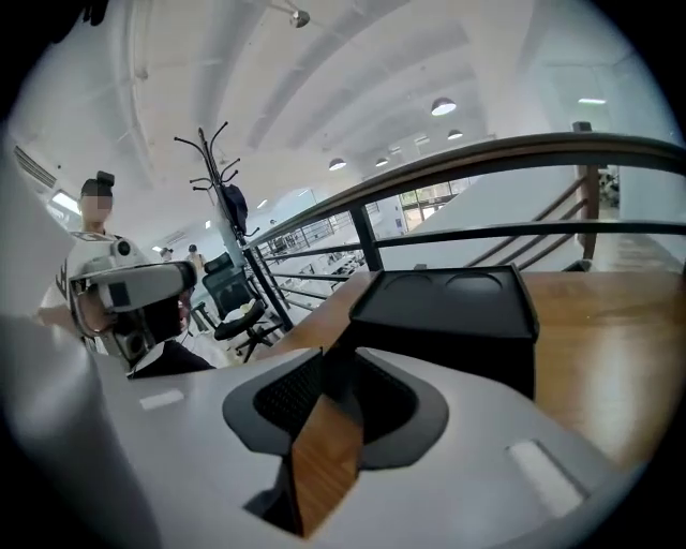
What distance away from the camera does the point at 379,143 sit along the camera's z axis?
4582mm

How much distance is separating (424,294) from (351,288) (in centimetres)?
28.6

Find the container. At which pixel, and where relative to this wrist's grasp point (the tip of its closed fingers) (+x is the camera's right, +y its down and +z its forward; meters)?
(451, 305), offset (0.153, -0.006, 0.085)

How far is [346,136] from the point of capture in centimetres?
413.7

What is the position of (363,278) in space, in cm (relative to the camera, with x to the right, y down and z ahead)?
(6.9, 2.7, 53.0)

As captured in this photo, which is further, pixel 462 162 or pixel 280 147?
pixel 280 147

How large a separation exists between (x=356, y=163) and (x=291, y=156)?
2226mm

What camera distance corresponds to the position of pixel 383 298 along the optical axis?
26.5 cm

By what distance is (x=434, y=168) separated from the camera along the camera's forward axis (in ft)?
1.12

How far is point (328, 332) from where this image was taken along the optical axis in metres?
0.35

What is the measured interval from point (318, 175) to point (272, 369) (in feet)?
18.51

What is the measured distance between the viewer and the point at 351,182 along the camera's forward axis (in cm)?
521.7

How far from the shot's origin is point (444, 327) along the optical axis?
0.551 ft

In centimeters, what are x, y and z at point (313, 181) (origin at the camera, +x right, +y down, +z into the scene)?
(-93.9, -280.4, 472.2)

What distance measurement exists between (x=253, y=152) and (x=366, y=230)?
4.99m

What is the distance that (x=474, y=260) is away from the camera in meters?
1.59

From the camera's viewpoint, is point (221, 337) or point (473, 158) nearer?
point (473, 158)

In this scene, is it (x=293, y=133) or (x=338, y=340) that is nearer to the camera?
(x=338, y=340)
